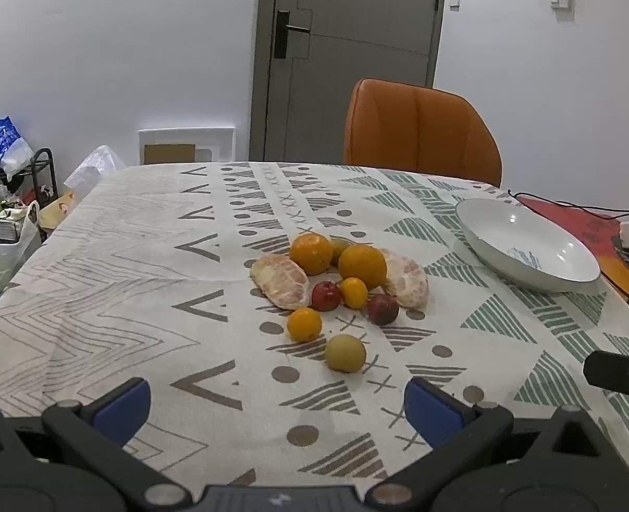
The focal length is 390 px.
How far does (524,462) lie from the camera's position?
6.1 cm

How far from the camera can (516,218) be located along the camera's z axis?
0.506 metres

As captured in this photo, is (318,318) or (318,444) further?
(318,318)

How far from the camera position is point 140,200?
46.6cm

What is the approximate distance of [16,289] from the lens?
27.2 cm

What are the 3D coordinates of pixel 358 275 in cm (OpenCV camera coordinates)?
(3.8, 1.6, 33.1)

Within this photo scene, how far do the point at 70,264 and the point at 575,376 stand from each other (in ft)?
1.559

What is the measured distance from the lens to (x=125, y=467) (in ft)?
0.194

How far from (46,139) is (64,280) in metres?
1.744

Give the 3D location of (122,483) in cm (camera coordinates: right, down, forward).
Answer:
(-3.4, 4.0, 5.5)

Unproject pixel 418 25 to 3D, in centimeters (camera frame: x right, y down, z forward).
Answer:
(53.7, -115.2, 164.5)

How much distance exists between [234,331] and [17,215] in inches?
62.77

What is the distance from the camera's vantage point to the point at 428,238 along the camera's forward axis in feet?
1.487

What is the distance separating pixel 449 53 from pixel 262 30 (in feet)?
2.915

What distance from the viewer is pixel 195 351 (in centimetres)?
25.2

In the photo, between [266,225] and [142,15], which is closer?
[266,225]

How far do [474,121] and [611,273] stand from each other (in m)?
0.613

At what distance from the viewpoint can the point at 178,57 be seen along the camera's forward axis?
1.523 m

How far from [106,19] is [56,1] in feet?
0.981

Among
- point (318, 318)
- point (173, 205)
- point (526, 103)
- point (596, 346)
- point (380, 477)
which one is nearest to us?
point (380, 477)

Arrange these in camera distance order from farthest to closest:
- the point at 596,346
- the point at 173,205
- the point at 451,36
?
1. the point at 451,36
2. the point at 173,205
3. the point at 596,346

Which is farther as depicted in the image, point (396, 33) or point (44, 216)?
point (396, 33)

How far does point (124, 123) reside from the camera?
1.606 metres
